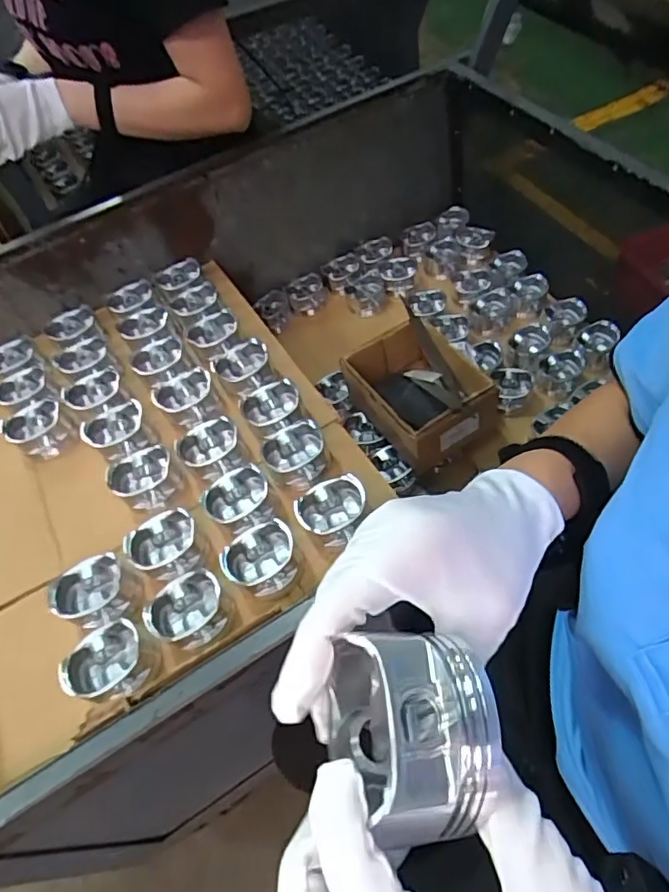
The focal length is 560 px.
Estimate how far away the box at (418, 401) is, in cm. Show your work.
Opposite edges: (378, 336), (472, 446)
Real span ≈ 21.8 cm
Span in pixels = √((472 - 378)² + (446 - 336)²) = 145 px
Distance from the camera = focal length × real span / span in pixels = 560 × 21.8 / 145 = 84.2 cm
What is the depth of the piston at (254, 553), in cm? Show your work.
Opposite edges: (271, 519), (271, 598)
Real span ≈ 8.4 cm
Span in pixels = 598 - 519 = 79 px
Distance from the camera = focal length × real span / span in pixels = 560 × 8.4 / 79 = 59.5 cm
